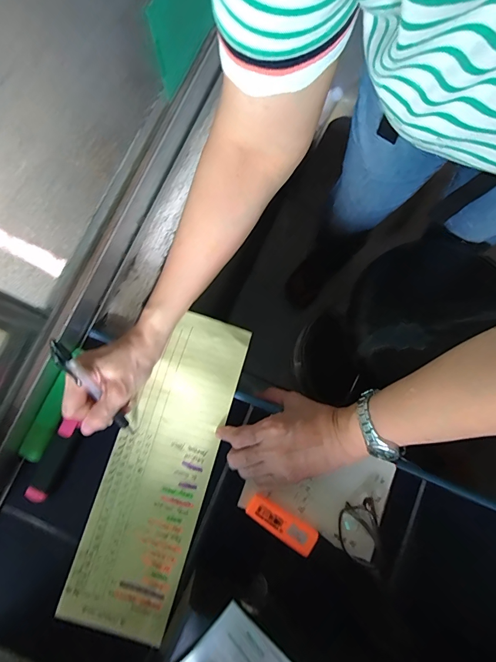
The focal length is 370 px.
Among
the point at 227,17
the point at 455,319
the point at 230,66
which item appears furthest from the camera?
the point at 455,319

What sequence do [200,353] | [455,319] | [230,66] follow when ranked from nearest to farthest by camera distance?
[230,66]
[200,353]
[455,319]

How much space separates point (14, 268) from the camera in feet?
4.952

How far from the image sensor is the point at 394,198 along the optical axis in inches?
26.09

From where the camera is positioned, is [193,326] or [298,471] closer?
[298,471]

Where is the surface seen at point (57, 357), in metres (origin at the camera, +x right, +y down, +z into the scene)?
(-0.161, 0.022, 0.312)

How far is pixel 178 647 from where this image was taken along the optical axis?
28.4 cm

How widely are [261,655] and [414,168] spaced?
2.113 ft

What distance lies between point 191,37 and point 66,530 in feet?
1.769

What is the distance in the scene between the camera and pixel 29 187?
1616 millimetres

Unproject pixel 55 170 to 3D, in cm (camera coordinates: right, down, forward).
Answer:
(-85.1, -71.0, 163.1)

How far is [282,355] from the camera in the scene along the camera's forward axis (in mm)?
1205

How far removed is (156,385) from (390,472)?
0.270 metres

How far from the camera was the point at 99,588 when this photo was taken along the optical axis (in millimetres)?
370

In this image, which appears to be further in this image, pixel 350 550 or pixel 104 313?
pixel 104 313

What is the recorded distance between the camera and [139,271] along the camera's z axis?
0.459m

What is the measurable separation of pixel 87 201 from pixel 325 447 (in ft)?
5.286

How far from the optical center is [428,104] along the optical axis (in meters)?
0.236

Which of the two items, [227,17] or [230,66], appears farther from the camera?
[230,66]

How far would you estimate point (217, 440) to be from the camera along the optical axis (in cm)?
39.8

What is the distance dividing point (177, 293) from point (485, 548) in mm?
425

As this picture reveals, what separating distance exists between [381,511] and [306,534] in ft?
0.281

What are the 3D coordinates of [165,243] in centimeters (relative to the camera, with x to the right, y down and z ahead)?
(-10.4, -11.1, 46.6)
